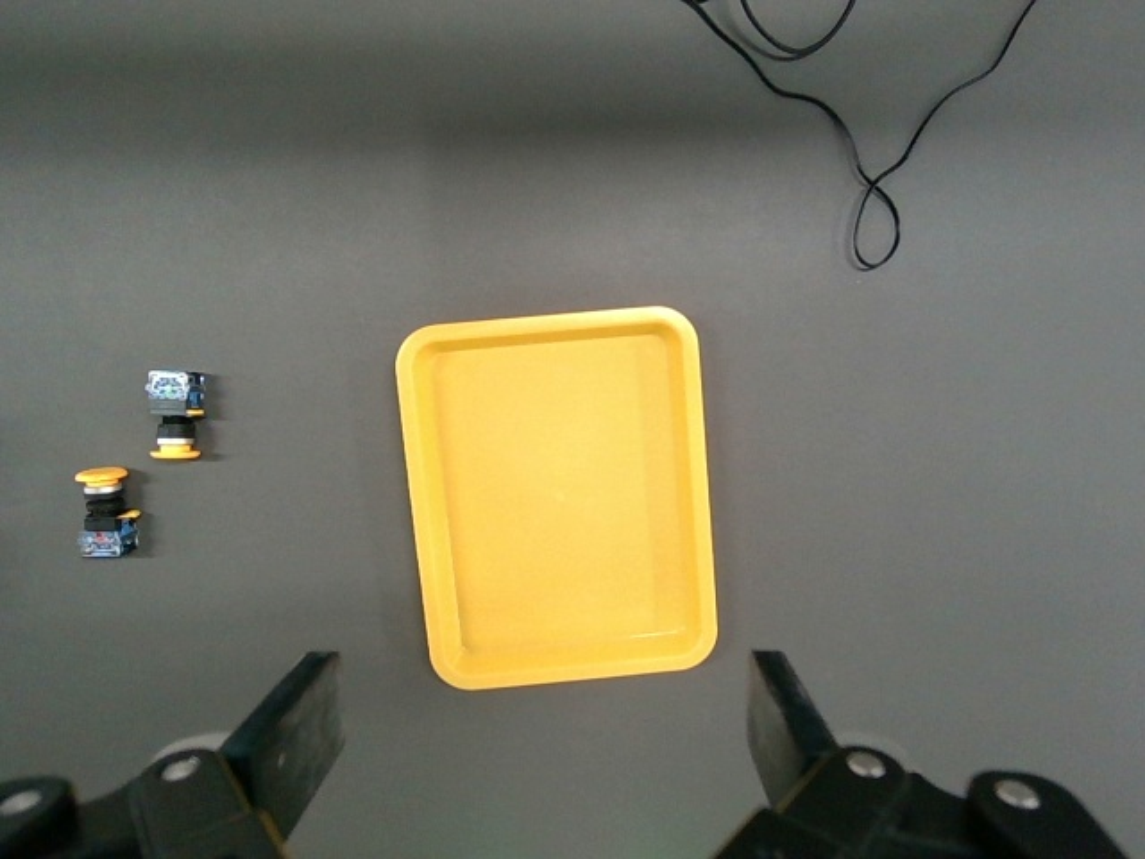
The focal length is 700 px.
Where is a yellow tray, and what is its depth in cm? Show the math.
Position in the image: (555, 428)
Edges: (543, 317), (574, 679)
Size in the image = sqrt((574 - 543)^2 + (679 - 317)^2) = 363 px
Real size ≈ 33.4 cm
Distance from the camera = focal length * real size / size in the image = 700 * 33.4 / 363 = 64.4 cm
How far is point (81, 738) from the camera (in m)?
0.67
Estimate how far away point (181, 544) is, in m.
0.65
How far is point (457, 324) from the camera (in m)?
0.60
